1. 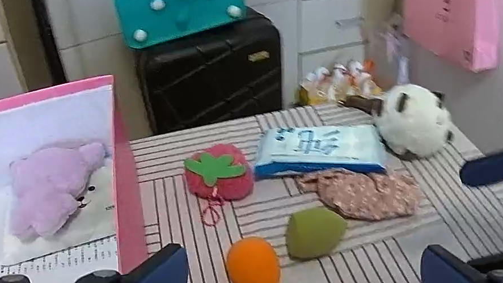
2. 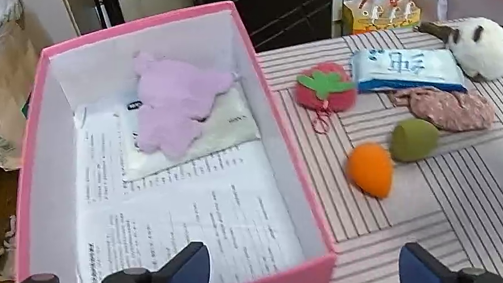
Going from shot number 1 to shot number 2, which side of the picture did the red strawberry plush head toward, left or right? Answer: right
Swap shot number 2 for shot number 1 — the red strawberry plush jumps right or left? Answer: left
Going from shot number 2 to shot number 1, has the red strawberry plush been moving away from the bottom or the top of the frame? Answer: the top
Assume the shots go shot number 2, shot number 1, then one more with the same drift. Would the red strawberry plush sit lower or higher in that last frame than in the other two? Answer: lower
